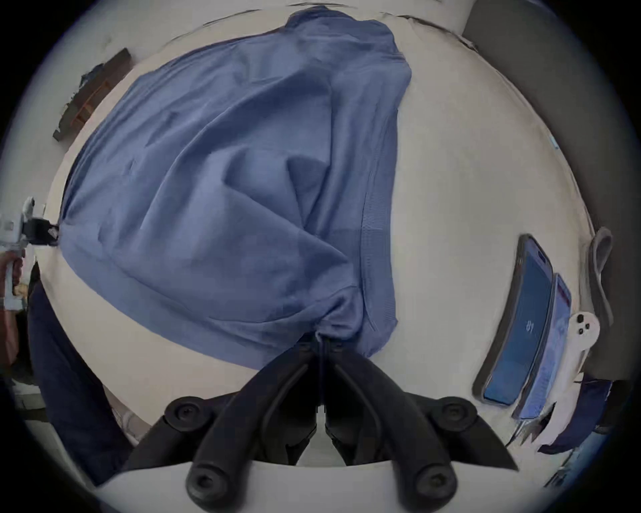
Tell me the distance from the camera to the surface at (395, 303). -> approximately 10.4 centimeters
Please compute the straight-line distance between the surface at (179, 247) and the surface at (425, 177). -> approximately 17.4 centimeters
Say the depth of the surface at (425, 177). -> approximately 11.5 centimeters
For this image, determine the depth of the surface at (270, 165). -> approximately 10.6 centimeters
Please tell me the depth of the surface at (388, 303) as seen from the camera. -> approximately 10.3 centimeters
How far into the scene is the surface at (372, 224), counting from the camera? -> approximately 10.9 centimeters
